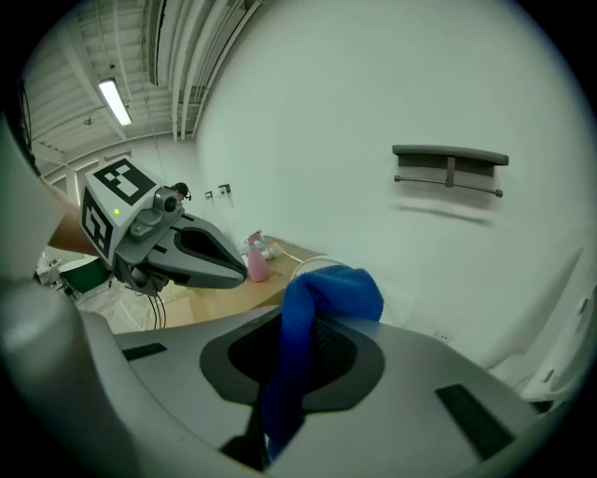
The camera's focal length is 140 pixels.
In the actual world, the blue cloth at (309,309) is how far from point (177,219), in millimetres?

176

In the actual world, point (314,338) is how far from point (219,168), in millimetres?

1991

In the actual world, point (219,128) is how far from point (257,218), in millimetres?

1240

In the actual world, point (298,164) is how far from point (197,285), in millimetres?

667

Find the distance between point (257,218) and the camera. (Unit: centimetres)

111.4

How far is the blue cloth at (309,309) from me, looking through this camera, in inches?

3.3

